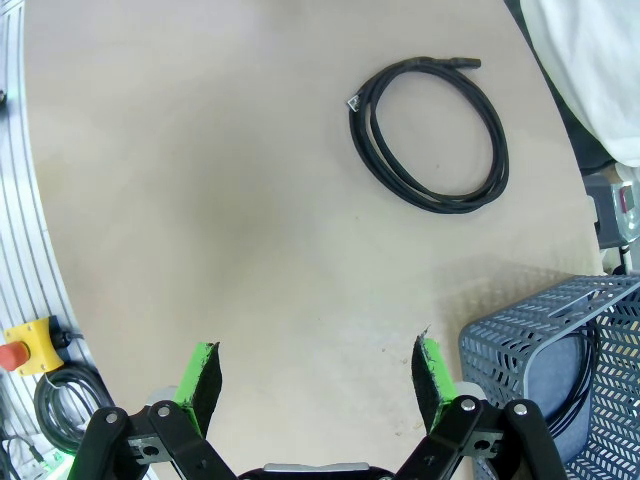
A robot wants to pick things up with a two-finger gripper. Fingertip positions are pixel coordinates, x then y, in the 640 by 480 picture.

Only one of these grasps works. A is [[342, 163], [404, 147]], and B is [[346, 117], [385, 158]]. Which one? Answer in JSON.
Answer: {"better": "A", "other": "finger_hits_object"}

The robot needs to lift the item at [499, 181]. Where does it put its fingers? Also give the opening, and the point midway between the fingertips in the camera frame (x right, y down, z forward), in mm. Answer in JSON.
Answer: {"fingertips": [[381, 62], [402, 89]], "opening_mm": 36, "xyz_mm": [72, -172, 330]}

